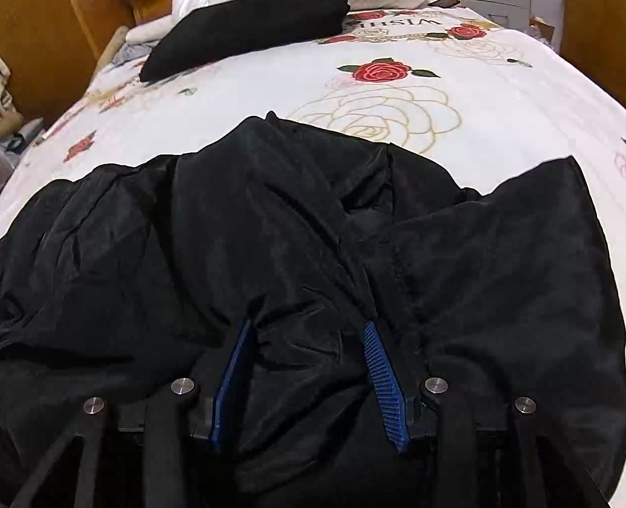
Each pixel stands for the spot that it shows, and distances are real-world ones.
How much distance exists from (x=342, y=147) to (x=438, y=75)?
30.0 centimetres

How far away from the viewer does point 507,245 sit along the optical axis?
11.9cm

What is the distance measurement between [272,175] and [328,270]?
0.053m

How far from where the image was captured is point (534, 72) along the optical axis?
336 millimetres

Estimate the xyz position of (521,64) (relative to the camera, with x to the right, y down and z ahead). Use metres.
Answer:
(0.356, -0.320, 0.358)

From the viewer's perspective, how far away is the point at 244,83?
0.426m

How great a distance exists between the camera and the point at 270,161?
0.147 metres

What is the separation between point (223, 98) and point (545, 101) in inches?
17.95

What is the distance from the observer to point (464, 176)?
0.215 m

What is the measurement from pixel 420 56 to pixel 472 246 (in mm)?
429

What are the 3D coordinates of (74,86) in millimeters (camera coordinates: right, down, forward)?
(-1113, -782, 956)

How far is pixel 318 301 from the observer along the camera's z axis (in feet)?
0.410

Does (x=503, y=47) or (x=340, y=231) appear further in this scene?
(x=503, y=47)

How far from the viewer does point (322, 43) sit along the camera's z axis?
1.695 ft

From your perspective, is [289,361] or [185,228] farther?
[185,228]

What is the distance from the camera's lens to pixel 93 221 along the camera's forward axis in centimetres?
14.0

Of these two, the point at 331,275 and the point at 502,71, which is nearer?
the point at 331,275
